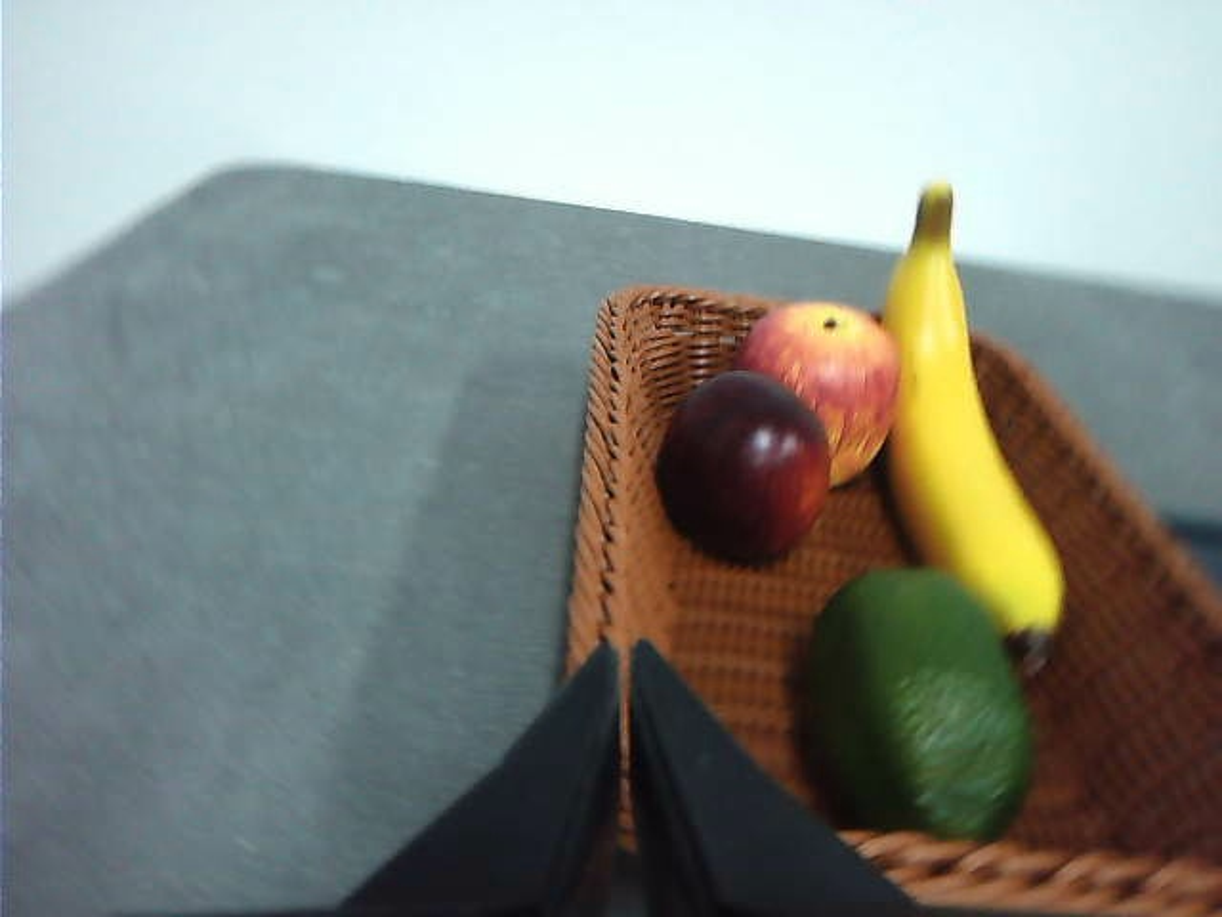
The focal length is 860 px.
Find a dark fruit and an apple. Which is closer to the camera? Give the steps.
Dark fruit: pixel (743, 465), depth ~ 29.9 cm
Apple: pixel (825, 379), depth ~ 33.8 cm
Depths: 29.9 < 33.8
Closer to the camera: dark fruit
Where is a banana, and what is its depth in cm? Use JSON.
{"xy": [963, 440], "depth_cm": 33.9}
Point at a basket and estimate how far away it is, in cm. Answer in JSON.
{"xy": [602, 497], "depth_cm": 26.1}
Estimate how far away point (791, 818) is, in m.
0.078
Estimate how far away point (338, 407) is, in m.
0.397
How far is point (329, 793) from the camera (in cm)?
23.3
